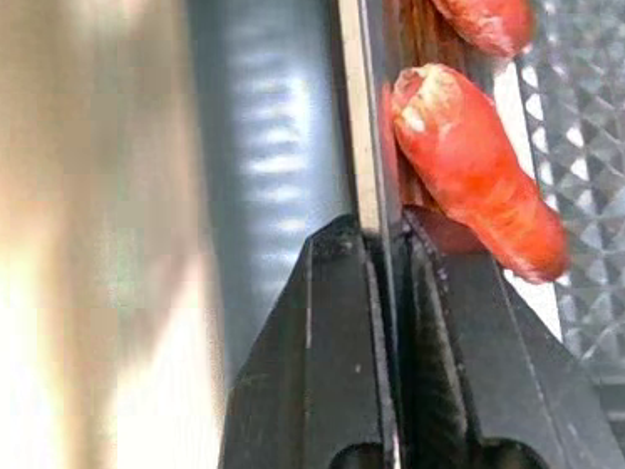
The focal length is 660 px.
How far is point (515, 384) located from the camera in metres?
0.064

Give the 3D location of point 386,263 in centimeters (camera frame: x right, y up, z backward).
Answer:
(0.9, -0.3, -8.2)

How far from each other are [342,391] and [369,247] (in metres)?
0.023

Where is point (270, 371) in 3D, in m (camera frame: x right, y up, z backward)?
(-0.004, -0.014, -0.068)

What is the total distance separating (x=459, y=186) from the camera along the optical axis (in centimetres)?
10.1

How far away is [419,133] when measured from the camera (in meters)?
0.093

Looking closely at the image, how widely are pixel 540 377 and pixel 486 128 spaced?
1.82 inches

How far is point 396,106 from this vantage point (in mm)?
96

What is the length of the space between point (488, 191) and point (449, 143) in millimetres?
17

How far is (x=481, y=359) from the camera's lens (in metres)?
0.066

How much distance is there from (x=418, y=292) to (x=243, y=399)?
2.4 centimetres

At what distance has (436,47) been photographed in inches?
5.28

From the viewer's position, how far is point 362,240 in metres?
0.084

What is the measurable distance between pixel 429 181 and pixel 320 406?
0.155 ft

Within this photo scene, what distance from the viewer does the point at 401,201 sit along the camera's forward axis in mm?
94

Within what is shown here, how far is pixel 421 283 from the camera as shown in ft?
0.255

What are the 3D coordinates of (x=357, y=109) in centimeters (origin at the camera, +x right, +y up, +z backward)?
(0.6, 1.7, -8.9)
